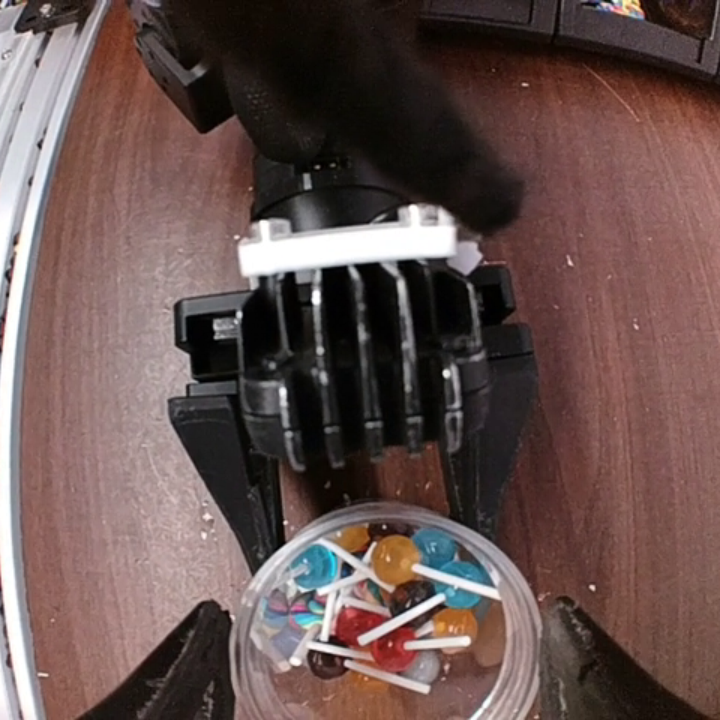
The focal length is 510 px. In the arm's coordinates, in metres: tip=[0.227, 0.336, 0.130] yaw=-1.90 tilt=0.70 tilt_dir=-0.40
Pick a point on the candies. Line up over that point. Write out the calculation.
Candies: pixel (386, 593)
Going straight down, the gripper lands at: (376, 590)
Gap right in the picture ~ 0.003 m
Gap up in the picture ~ -0.001 m
Picture right, in the arm's axes = (cos(yaw), sin(yaw)) = (cos(-1.90), sin(-1.90)) = (-0.323, -0.946)
Picture up, in the arm's axes = (-sin(yaw), cos(yaw)) = (0.946, -0.323)
Move = gap right * picture right + gap up * picture up = 0.003 * (-0.323, -0.946) + (-0.001) * (0.946, -0.323) = (-0.002, -0.003) m
Goal = tip + move = (0.227, 0.336) + (-0.002, -0.003) = (0.225, 0.333) m
Distance to move = sqrt((-0.002)**2 + (-0.003)**2) = 0.004 m
Lined up before the move (within 0.02 m)? 0.004 < 0.02, so yes
